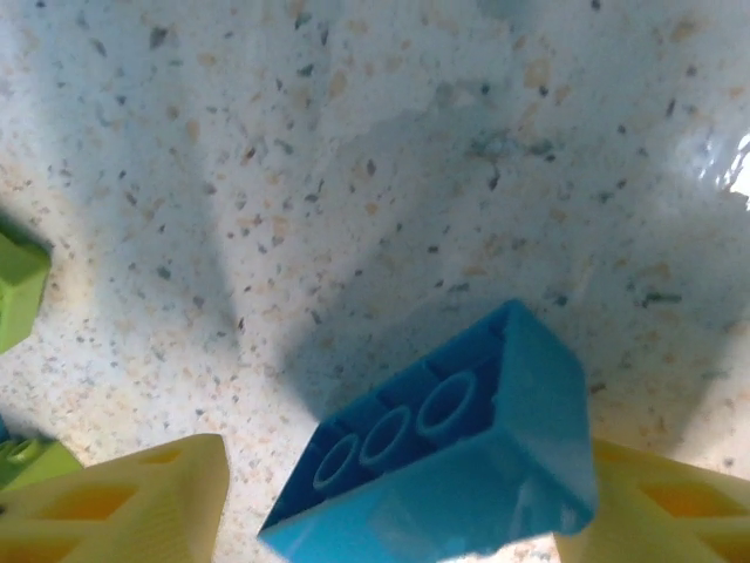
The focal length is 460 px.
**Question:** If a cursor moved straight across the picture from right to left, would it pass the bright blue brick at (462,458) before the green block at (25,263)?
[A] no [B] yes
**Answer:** B

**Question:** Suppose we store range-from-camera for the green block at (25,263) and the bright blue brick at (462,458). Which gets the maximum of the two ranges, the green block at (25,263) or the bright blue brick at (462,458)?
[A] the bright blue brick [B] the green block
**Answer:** B

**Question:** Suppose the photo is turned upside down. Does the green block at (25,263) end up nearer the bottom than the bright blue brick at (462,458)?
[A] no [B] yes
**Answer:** B

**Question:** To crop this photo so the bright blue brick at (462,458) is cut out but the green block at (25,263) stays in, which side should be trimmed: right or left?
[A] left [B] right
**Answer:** B

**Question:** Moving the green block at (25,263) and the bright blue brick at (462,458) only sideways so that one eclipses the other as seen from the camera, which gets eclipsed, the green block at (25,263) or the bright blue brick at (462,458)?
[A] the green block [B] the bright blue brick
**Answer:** A

